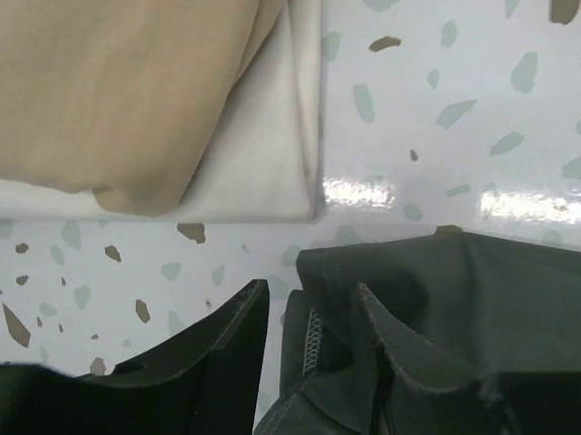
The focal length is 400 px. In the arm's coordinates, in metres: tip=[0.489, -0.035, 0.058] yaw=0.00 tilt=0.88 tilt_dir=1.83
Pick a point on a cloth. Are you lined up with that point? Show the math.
Cloth: pixel (132, 148)
Where the gripper would land if it went straight down: (326, 281)
Offset right in the picture ≈ -0.068 m
Offset up in the picture ≈ 0.054 m
Picture right, in the arm's axes = (cos(yaw), sin(yaw)) = (cos(0.00), sin(0.00)) = (1.000, 0.000)
Picture up, in the arm's axes = (-sin(yaw), cos(yaw)) = (0.000, 1.000)
Move = offset right × picture right + offset up × picture up = -0.068 × (1.000, 0.000) + 0.054 × (0.000, 1.000) = (-0.068, 0.054) m
Goal = tip + move = (0.489, -0.035) + (-0.068, 0.054) = (0.421, 0.019) m
Distance to move = √((-0.068)² + 0.054²) = 0.087 m
Lined up (within 0.02 m)? 0.087 ≥ 0.02, so no
